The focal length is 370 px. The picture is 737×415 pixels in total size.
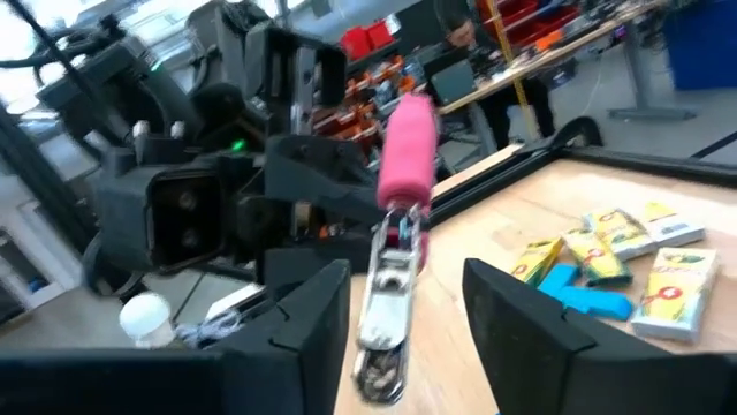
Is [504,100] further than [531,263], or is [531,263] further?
[504,100]

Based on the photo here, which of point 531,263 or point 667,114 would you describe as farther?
point 667,114

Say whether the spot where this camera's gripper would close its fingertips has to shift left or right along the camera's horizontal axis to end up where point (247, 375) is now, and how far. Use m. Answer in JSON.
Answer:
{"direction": "left", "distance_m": 0.024}

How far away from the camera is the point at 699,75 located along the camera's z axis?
2.660 m

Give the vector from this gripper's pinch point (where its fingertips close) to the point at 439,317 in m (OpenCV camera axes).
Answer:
(0.070, 0.106, 0.317)

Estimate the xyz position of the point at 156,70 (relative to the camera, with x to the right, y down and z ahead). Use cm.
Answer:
(-12.5, -8.1, 21.5)

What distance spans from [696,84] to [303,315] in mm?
3721

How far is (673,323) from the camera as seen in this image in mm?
269

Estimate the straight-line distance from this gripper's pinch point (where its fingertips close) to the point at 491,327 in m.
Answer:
0.031

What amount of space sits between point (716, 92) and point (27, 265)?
686.3 cm

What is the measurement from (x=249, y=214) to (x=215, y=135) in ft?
0.335

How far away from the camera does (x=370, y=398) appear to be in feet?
0.276

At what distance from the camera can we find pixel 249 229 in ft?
0.624

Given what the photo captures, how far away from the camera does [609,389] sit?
0.050 m

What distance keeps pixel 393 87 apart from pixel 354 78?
0.240m

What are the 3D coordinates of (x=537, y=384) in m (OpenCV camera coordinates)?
(0.031, 0.032, 0.067)

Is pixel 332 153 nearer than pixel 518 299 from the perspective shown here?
No

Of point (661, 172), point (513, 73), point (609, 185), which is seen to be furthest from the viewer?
point (513, 73)

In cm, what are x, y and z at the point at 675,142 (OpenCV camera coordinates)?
(184.5, -40.4, 221.4)

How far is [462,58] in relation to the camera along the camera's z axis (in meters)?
2.255

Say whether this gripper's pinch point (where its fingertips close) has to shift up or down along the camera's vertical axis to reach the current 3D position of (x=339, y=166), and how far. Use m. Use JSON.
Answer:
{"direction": "up", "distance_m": 0.041}

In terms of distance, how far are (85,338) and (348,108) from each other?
344.9 centimetres

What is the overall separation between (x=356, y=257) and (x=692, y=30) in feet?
11.493

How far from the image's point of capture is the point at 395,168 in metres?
0.127

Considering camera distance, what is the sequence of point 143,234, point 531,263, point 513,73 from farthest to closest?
point 513,73 → point 531,263 → point 143,234

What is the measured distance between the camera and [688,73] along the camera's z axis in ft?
8.954

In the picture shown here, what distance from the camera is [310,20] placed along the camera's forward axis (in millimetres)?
4851
